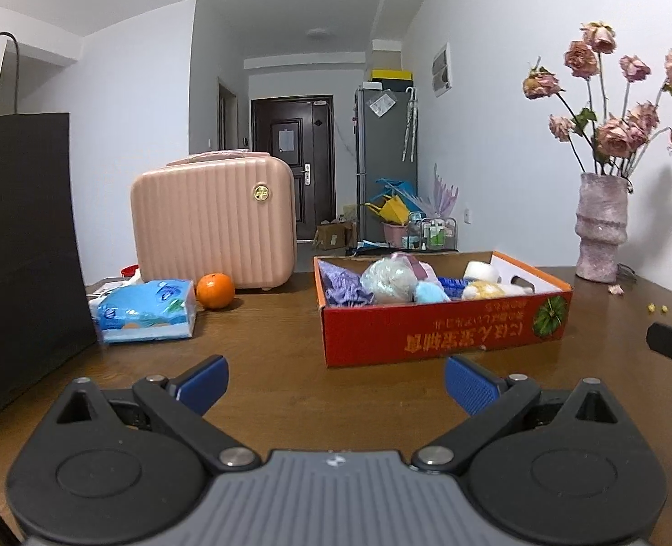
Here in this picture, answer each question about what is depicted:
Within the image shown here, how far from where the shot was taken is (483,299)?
34.7 cm

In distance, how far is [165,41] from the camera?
2172mm

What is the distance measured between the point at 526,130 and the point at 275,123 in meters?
4.00

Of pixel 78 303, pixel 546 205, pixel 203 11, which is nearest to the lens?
pixel 78 303

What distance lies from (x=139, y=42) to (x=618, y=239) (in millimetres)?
3498

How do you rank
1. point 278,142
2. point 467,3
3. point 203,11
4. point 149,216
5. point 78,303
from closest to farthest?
1. point 78,303
2. point 149,216
3. point 467,3
4. point 203,11
5. point 278,142

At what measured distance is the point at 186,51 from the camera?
2222mm

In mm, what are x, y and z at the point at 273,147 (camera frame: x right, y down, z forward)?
(-895, -1788, 4572)

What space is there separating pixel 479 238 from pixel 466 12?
139.9 centimetres

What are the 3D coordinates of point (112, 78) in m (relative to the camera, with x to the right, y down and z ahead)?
(-2.035, -1.774, 2.221)

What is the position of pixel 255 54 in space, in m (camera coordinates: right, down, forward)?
(-1.089, -2.936, 3.798)

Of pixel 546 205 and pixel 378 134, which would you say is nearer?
pixel 546 205

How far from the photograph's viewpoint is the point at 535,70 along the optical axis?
0.43m

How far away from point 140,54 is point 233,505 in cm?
338.7

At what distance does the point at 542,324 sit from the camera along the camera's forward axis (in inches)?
14.52

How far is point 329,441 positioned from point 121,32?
3616 millimetres

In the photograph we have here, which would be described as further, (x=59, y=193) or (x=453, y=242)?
(x=453, y=242)

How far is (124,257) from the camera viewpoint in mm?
2690

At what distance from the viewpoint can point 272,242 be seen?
56.8 cm

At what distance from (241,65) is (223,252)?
4.39m

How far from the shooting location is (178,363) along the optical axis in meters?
0.36

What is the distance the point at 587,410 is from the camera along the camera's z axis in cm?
7.4

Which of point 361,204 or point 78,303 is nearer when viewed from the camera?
point 78,303
